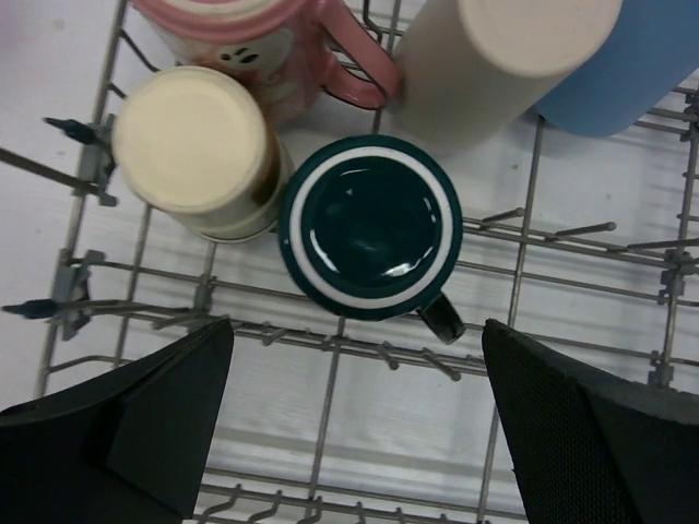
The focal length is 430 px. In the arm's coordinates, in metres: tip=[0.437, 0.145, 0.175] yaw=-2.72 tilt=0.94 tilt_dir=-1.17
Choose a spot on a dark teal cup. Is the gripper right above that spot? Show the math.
Dark teal cup: at (369, 221)
Going straight down, the gripper lands at: (351, 315)
Gap right in the picture: about 0.007 m
Gap up in the picture: about 0.041 m
Picture right, in the arm's axes = (cos(yaw), sin(yaw)) = (cos(-2.72), sin(-2.72)) = (-0.912, -0.409)
Picture up, in the arm's axes = (-sin(yaw), cos(yaw)) = (0.409, -0.912)
Move = gap right * picture right + gap up * picture up = 0.007 * (-0.912, -0.409) + 0.041 * (0.409, -0.912) = (0.010, -0.040) m
New position = tip + move = (0.437, 0.145) + (0.010, -0.040) = (0.447, 0.105) m
Length of the move = sqrt(0.010^2 + (-0.040)^2) = 0.041 m
Lined up (within 0.02 m)? 0.041 >= 0.02, so no
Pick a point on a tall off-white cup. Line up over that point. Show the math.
Tall off-white cup: at (198, 152)
Going straight down, the gripper lands at: (351, 315)
Gap right in the picture: about -0.065 m
Gap up in the picture: about 0.068 m
Picture right, in the arm's axes = (cos(yaw), sin(yaw)) = (cos(-2.72), sin(-2.72)) = (-0.912, -0.409)
Picture up, in the arm's axes = (-sin(yaw), cos(yaw)) = (0.409, -0.912)
Move = gap right * picture right + gap up * picture up = -0.065 * (-0.912, -0.409) + 0.068 * (0.409, -0.912) = (0.087, -0.035) m
New position = tip + move = (0.437, 0.145) + (0.087, -0.035) = (0.524, 0.110) m
Length of the move = sqrt(0.087^2 + (-0.035)^2) = 0.094 m
Lined up before the move (within 0.02 m)? 0.094 >= 0.02, so no
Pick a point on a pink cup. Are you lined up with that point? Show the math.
Pink cup: at (265, 43)
Going straight down, the gripper lands at: (351, 315)
Gap right in the picture: about -0.035 m
Gap up in the picture: about 0.109 m
Picture right, in the arm's axes = (cos(yaw), sin(yaw)) = (cos(-2.72), sin(-2.72)) = (-0.912, -0.409)
Picture up, in the arm's axes = (-sin(yaw), cos(yaw)) = (0.409, -0.912)
Move = gap right * picture right + gap up * picture up = -0.035 * (-0.912, -0.409) + 0.109 * (0.409, -0.912) = (0.077, -0.085) m
New position = tip + move = (0.437, 0.145) + (0.077, -0.085) = (0.514, 0.060) m
Length of the move = sqrt(0.077^2 + (-0.085)^2) = 0.115 m
Lined up (within 0.02 m)? 0.115 >= 0.02, so no
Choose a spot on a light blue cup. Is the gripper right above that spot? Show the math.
Light blue cup: at (649, 54)
Going straight down, the gripper lands at: (351, 315)
Gap right in the picture: about 0.145 m
Gap up in the picture: about 0.127 m
Picture right, in the arm's axes = (cos(yaw), sin(yaw)) = (cos(-2.72), sin(-2.72)) = (-0.912, -0.409)
Picture up, in the arm's axes = (-sin(yaw), cos(yaw)) = (0.409, -0.912)
Move = gap right * picture right + gap up * picture up = 0.145 * (-0.912, -0.409) + 0.127 * (0.409, -0.912) = (-0.080, -0.175) m
New position = tip + move = (0.437, 0.145) + (-0.080, -0.175) = (0.357, -0.030) m
Length of the move = sqrt((-0.080)^2 + (-0.175)^2) = 0.192 m
Lined up (within 0.02 m)? 0.192 >= 0.02, so no
